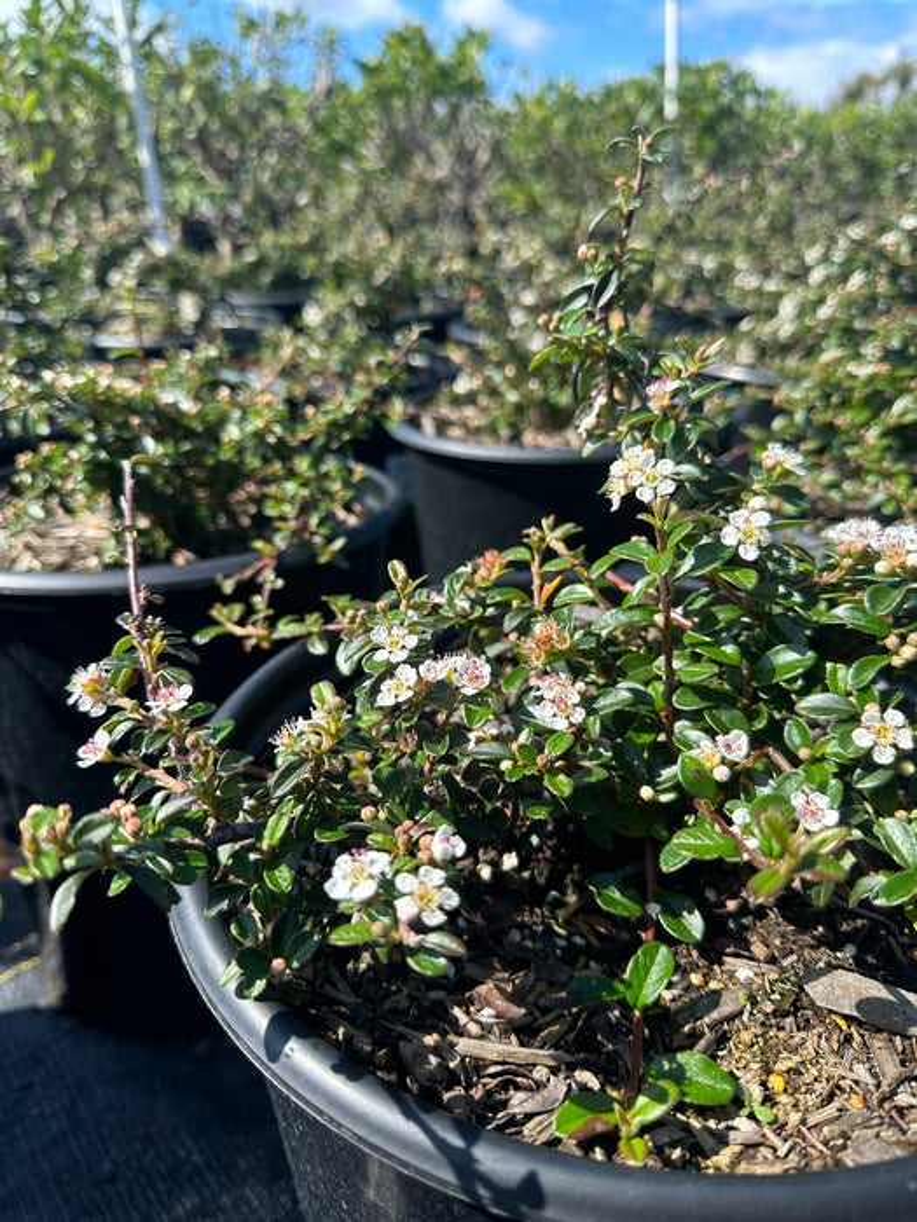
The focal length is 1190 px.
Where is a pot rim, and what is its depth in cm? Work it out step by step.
Pixel: (495, 451)
Opposite edges: (388, 433), (610, 461)
Apparent size = √((610 − 388)² + (461 − 433)²) = 224 px
Actual size ≈ 23.1 cm
Distance from the camera = focal length × actual size / apparent size = 1190 × 23.1 / 224 = 122.7 cm
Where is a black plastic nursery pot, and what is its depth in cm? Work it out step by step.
Pixel: (502, 496)
Opposite edges: (409, 491), (634, 510)
Apparent size = √((634 − 409)² + (510 − 491)²) = 226 px
Actual size ≈ 23.9 cm
Distance from the camera = focal length × actual size / apparent size = 1190 × 23.9 / 226 = 125.8 cm
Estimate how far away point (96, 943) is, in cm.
94.7
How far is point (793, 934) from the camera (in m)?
0.699
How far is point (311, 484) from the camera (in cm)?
100.2
